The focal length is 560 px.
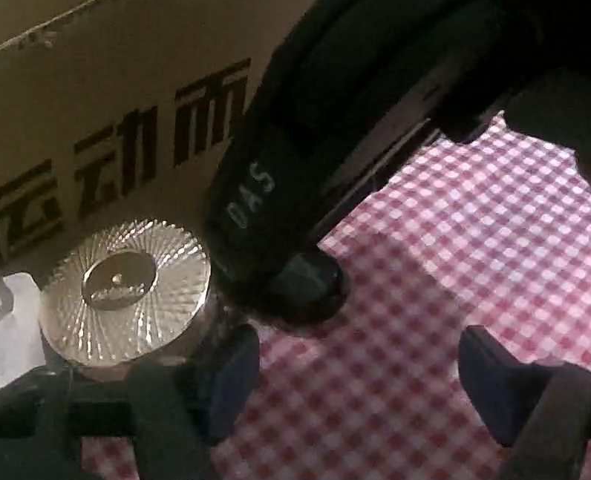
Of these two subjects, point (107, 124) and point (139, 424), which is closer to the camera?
point (139, 424)

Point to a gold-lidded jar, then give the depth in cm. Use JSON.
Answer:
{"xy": [127, 295], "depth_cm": 15.7}

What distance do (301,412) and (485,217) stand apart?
0.113 metres

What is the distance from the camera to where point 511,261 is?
203mm

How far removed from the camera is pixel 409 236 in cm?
21.7

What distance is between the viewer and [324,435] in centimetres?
16.5

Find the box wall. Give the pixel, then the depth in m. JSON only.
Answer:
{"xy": [56, 71], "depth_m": 0.152}

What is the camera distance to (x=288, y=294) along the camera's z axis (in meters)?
0.184

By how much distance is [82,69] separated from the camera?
157mm

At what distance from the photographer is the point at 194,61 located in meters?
0.182

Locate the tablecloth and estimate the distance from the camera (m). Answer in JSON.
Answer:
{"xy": [502, 220], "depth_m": 0.219}

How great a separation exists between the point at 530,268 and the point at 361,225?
0.230 ft

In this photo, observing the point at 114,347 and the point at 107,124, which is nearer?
the point at 114,347

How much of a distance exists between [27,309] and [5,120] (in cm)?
5.7

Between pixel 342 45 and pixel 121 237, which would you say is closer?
pixel 342 45

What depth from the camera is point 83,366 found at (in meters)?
0.146

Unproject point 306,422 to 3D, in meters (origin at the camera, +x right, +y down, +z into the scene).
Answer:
(0.002, 0.058, 0.169)

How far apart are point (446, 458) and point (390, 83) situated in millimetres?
119

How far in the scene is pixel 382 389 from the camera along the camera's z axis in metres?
0.174

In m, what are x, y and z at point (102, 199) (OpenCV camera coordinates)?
(-0.069, -0.014, 0.190)
